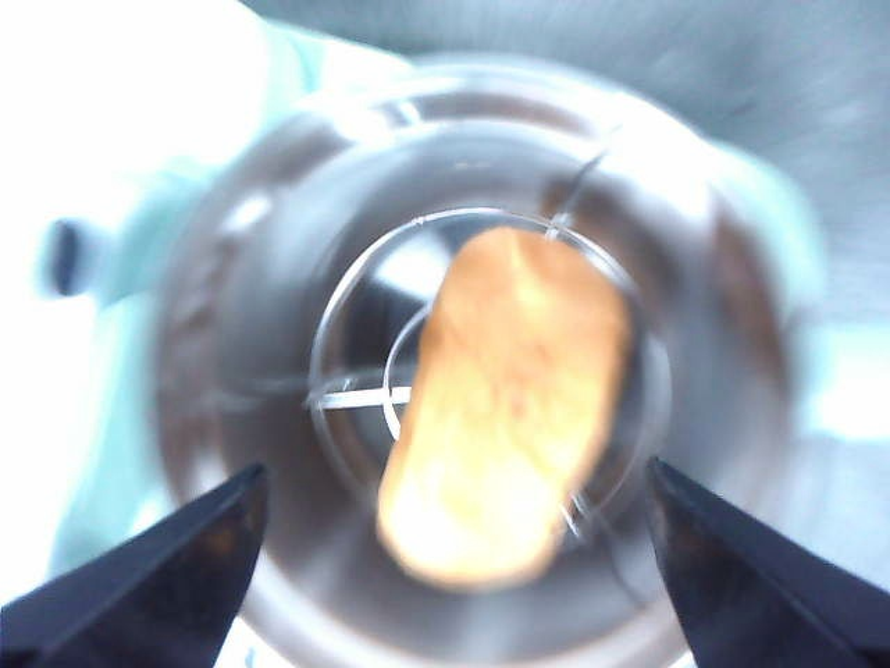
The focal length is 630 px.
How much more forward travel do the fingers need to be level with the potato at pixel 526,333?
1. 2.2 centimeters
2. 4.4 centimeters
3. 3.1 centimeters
2
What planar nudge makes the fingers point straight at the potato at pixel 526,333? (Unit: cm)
Right: 1.7 centimeters and up: 1.4 centimeters
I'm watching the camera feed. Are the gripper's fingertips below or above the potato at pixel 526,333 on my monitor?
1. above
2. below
2
